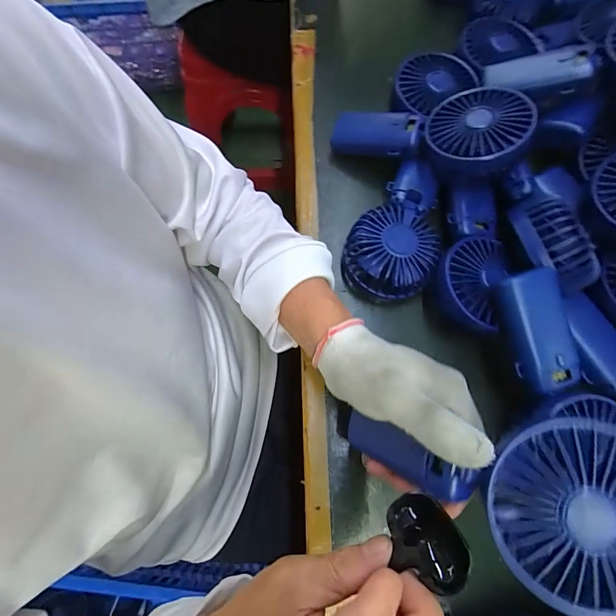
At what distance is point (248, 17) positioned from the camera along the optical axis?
2.052ft

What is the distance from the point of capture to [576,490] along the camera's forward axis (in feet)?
0.561

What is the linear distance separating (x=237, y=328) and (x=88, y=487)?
20.9cm

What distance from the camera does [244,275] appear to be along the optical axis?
300mm

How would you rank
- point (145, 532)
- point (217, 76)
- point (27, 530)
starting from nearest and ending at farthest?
point (27, 530) → point (145, 532) → point (217, 76)

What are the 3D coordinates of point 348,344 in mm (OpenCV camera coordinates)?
(28, 25, 245)

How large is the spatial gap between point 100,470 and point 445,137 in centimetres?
39.8

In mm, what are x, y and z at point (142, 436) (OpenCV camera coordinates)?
(-132, 103, 284)

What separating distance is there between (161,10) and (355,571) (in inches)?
34.10

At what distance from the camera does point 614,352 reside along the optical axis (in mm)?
302

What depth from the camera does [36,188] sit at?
0.177m

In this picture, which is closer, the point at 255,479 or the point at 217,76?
the point at 255,479

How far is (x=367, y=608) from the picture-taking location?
15.5cm

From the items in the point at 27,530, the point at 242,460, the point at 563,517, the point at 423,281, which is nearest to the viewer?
the point at 563,517

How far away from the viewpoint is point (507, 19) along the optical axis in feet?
1.280

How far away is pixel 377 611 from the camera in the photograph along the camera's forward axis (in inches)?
6.06

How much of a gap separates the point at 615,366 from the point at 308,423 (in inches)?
10.33

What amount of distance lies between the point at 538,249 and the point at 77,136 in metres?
0.327

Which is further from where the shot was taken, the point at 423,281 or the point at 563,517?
the point at 423,281

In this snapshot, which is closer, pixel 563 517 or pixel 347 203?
pixel 563 517

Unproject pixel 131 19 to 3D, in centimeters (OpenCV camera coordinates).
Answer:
(-33.7, -55.0, 67.7)

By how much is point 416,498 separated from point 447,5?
0.577m

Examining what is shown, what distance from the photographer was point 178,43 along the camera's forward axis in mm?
693
